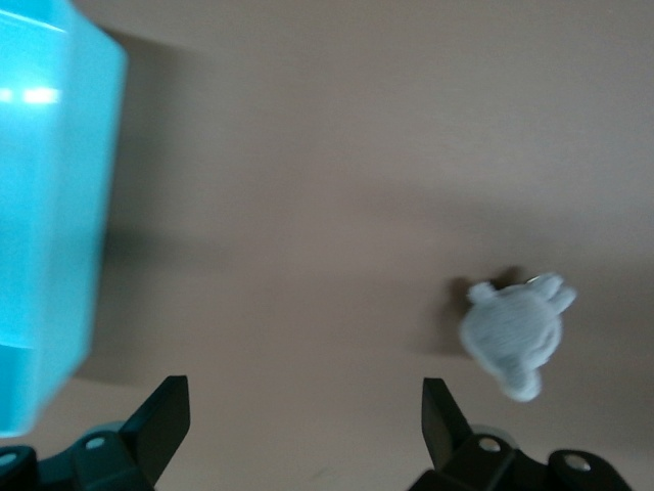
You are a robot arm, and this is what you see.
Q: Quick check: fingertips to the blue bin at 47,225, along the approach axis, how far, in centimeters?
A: The approach-axis offset between the TCP and the blue bin at 47,225 is 10.8 cm.
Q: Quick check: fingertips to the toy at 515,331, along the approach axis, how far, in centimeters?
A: The approach-axis offset between the TCP and the toy at 515,331 is 19.4 cm.
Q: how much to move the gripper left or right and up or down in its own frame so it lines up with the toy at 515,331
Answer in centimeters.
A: The sideways and vertical offset from the gripper's axis to the toy at 515,331 is 17.9 cm to the right and 3.0 cm down.
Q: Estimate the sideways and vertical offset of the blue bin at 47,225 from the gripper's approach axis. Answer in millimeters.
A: To line the gripper up with the blue bin at 47,225 in its own frame, it should move 181 mm to the left and 70 mm up.
